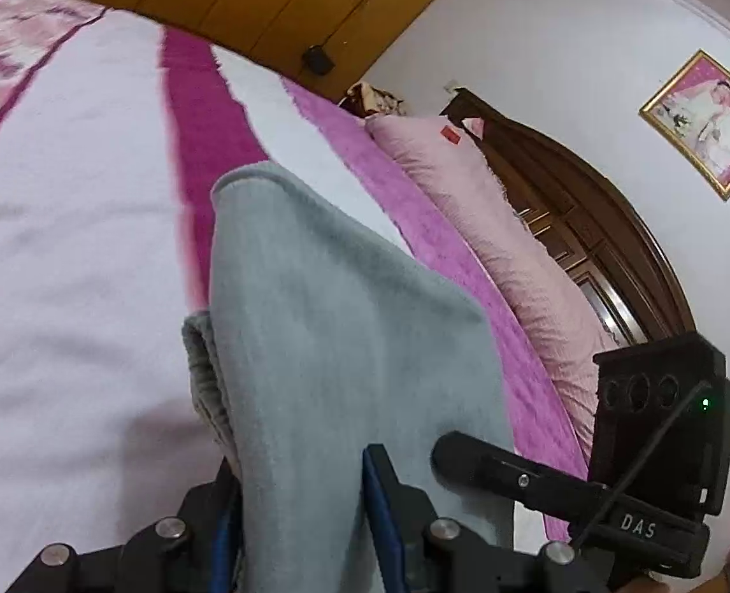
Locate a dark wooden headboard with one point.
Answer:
(593, 224)

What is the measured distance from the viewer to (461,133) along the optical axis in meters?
1.751

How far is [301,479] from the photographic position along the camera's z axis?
0.291ft

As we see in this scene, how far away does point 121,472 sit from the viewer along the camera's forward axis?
0.162 m

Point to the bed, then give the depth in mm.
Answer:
(32, 274), 188 mm

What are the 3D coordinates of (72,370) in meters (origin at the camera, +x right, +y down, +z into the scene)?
(-0.166, 0.038, 0.176)

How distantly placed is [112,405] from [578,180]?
6.266 feet

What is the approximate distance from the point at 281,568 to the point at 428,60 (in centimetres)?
295.9

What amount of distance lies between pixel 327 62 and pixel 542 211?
1.922 m

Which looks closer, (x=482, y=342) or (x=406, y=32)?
(x=482, y=342)

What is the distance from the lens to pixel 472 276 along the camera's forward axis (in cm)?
97.9

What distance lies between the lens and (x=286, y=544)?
0.254 feet

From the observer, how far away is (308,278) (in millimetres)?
121

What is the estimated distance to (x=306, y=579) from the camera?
7.8 cm

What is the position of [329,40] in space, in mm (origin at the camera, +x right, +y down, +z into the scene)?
(-173, -1928, 2467)

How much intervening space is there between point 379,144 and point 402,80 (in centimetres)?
141.3

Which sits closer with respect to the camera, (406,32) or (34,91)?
(34,91)

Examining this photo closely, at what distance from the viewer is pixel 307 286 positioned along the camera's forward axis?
11.9 cm

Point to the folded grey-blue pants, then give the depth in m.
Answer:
(337, 352), 0.121 m
